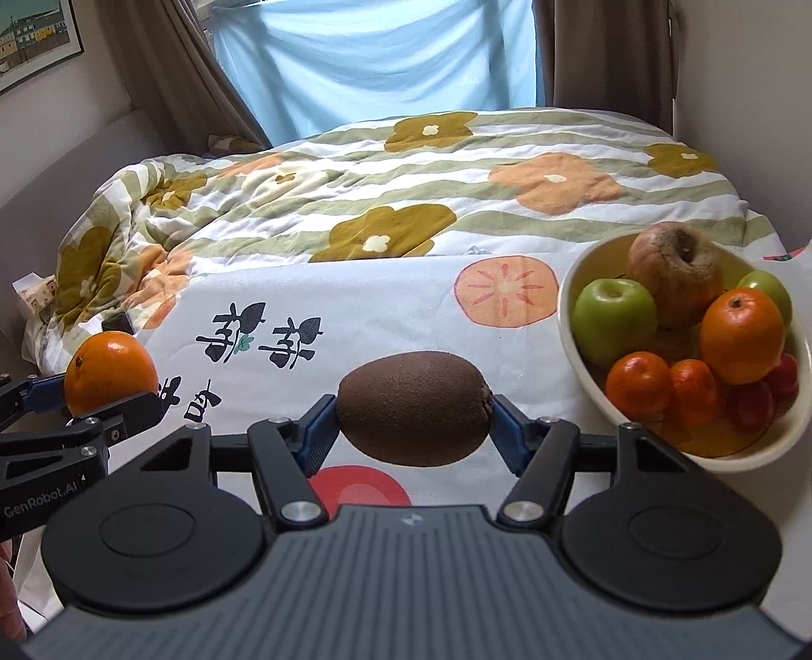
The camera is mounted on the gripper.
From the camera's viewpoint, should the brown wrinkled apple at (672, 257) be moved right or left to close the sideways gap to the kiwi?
Left
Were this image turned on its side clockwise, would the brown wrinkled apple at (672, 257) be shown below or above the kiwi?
Below
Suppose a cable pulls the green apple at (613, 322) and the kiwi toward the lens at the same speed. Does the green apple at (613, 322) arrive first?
No
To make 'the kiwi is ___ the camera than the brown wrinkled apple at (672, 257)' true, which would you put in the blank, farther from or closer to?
Closer to
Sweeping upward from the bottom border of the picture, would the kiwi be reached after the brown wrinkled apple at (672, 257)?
No
